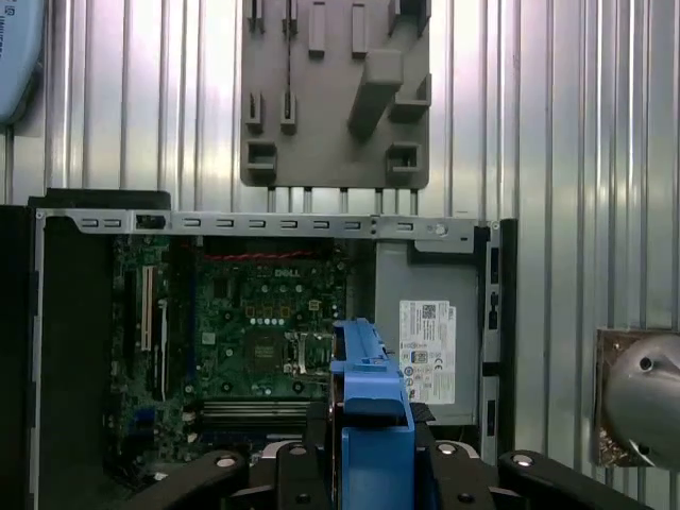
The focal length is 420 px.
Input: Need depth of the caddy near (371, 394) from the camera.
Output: Approx. 13.2 cm
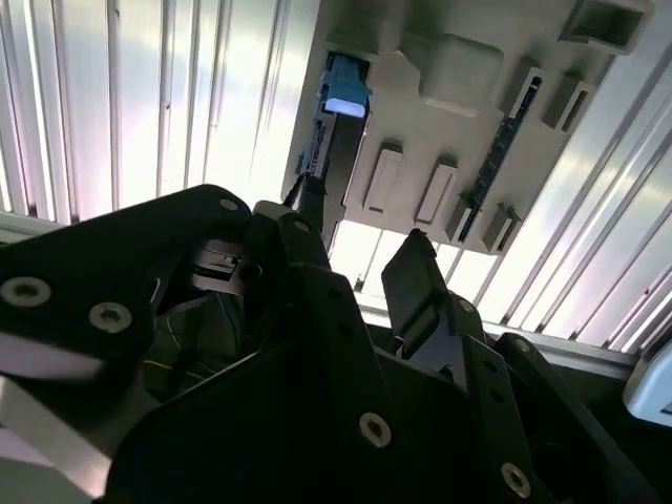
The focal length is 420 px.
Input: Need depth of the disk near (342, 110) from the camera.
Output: Approx. 16.9 cm
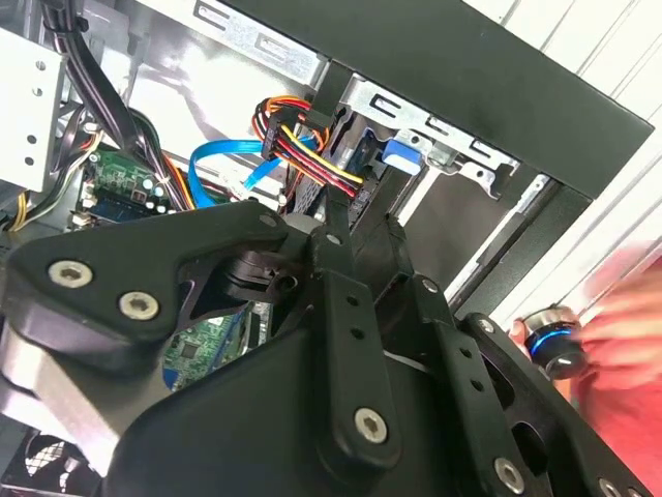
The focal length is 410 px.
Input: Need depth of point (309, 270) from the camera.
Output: Approx. 11.1 cm
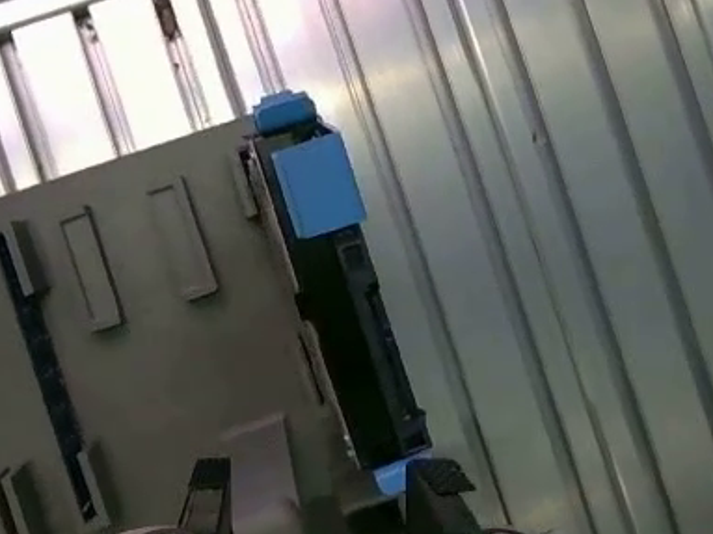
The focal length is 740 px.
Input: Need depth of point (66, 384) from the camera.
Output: Approx. 34.5 cm
